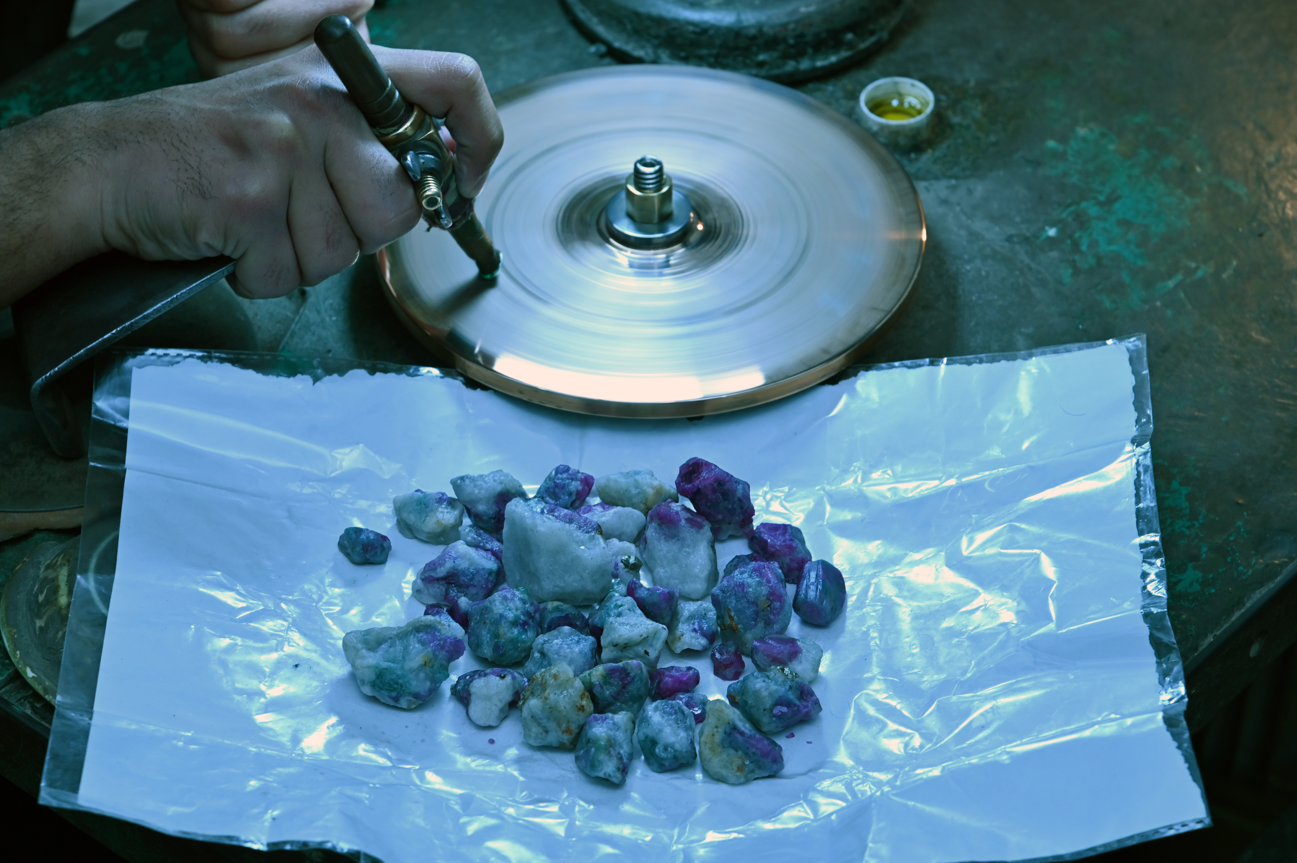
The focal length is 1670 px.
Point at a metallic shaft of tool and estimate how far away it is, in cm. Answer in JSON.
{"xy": [406, 140], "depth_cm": 57.5}
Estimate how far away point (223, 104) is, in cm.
59.2
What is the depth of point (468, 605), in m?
0.562
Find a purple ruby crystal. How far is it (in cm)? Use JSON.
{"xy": [751, 604], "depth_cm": 54.8}
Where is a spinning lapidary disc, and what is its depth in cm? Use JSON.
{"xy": [686, 273], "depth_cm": 67.0}
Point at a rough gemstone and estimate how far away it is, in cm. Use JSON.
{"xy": [403, 659], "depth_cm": 52.9}
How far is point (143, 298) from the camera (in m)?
0.579
